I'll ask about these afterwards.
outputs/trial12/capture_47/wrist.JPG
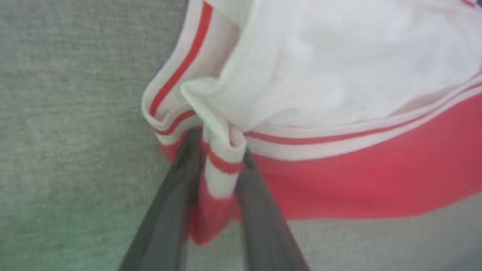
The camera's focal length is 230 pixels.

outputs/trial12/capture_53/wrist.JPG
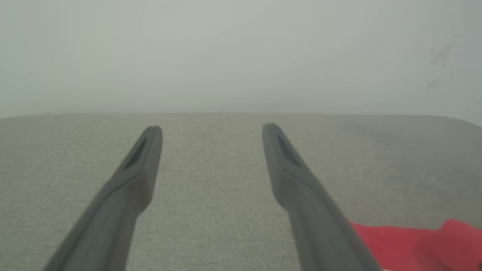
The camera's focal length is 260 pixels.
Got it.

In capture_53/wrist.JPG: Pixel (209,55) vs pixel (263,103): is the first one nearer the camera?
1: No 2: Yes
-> 2: Yes
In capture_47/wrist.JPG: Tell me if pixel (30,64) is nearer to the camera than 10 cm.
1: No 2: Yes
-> 2: Yes
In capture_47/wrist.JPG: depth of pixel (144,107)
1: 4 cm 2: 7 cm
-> 2: 7 cm
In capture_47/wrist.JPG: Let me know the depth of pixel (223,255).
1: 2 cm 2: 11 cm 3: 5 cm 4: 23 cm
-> 2: 11 cm
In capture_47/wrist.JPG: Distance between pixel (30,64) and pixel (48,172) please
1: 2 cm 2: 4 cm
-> 2: 4 cm
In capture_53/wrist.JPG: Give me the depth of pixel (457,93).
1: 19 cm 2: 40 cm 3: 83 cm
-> 3: 83 cm
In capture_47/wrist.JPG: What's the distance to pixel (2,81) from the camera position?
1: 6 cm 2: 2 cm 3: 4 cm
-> 1: 6 cm
